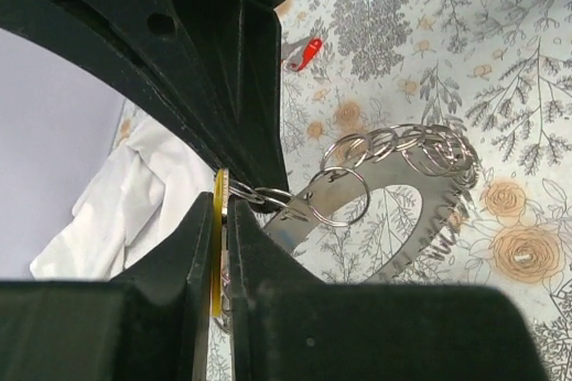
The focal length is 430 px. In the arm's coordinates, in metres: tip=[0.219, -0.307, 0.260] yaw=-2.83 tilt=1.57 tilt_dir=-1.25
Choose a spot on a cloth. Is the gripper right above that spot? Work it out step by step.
Cloth: pixel (150, 180)
Where the gripper would land: (456, 343)
Error right in the picture ≈ -0.305 m
Error up in the picture ≈ 0.248 m
Picture right, in the arm's axes = (cos(yaw), sin(yaw)) = (cos(-2.83), sin(-2.83)) = (-0.952, -0.307)
Picture up, in the arm's axes = (-sin(yaw), cos(yaw)) = (0.307, -0.952)
Move = error right × picture right + error up × picture up = -0.305 × (-0.952, -0.307) + 0.248 × (0.307, -0.952) = (0.366, -0.142) m
Target = tip + move = (0.219, -0.307) + (0.366, -0.142) = (0.585, -0.449) m
Length of the move = √(0.366² + (-0.142)²) = 0.393 m
Lined up (within 0.02 m)? 0.393 ≥ 0.02, so no
